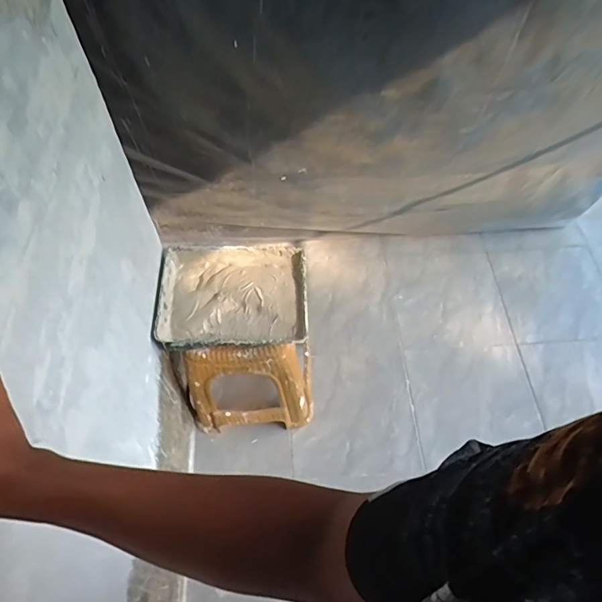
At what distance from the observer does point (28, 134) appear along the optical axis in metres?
0.609

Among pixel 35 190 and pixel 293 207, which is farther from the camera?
pixel 293 207

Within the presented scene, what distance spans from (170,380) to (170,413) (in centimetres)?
8.4

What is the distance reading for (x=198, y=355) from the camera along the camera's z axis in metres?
1.159

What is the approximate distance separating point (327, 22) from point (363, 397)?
104.1cm

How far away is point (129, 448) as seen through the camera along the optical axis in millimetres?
919

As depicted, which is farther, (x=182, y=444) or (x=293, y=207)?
(x=293, y=207)

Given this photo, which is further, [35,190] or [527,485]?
[35,190]

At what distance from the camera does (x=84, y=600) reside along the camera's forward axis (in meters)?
0.768

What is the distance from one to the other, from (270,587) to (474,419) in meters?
1.275

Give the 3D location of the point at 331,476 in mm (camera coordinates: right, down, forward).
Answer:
(92, 529, 1454)

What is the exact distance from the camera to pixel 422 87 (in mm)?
1067

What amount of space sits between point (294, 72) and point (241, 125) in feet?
0.672

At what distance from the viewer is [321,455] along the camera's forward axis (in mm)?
1473

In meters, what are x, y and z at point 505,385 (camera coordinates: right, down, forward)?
(0.650, 0.268, 1.533)

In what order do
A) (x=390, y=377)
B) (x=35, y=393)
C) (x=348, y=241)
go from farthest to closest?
(x=348, y=241), (x=390, y=377), (x=35, y=393)

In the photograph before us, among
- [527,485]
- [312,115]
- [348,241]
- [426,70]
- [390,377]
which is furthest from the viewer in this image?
[348,241]

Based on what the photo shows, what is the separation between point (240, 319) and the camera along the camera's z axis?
1.177m

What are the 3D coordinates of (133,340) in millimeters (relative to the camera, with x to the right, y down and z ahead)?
(-344, 81, 992)

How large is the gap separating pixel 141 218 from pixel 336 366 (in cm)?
82.4

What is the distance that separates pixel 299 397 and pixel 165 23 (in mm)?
950

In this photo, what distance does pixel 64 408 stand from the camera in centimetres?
67.0

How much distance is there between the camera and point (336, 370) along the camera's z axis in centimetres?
160.1
